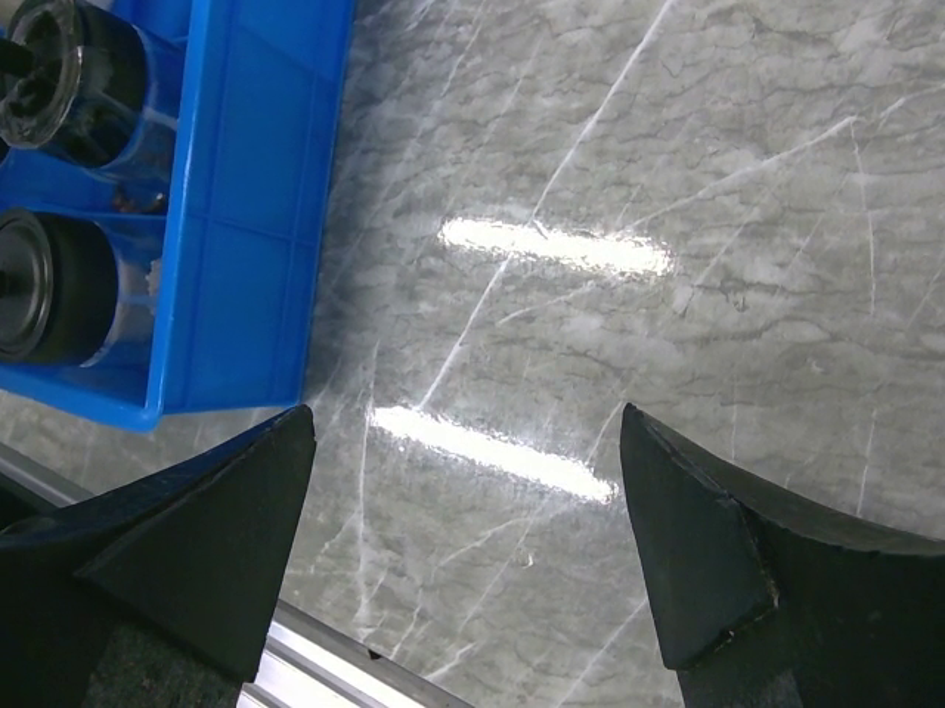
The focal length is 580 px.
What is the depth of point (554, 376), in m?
0.245
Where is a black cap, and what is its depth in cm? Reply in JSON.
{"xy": [56, 258], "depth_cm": 21.5}
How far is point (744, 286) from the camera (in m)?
0.213
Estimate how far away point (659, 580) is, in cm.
11.6
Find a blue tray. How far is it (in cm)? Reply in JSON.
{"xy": [263, 73], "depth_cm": 24.8}
